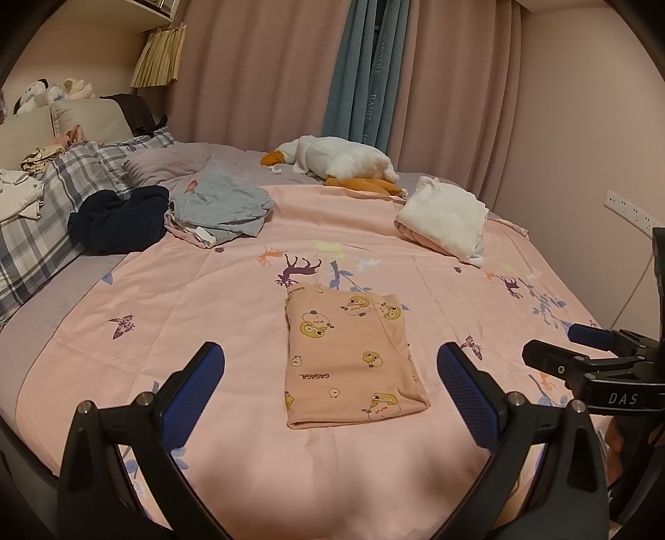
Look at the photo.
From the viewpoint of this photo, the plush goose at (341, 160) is 889mm away.
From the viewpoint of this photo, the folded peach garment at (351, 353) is 321mm away.
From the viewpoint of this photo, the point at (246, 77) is 1089mm away.
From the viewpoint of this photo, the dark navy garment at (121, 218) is 450mm away.
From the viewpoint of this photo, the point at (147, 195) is 503mm away.
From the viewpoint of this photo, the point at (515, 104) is 1146mm away.
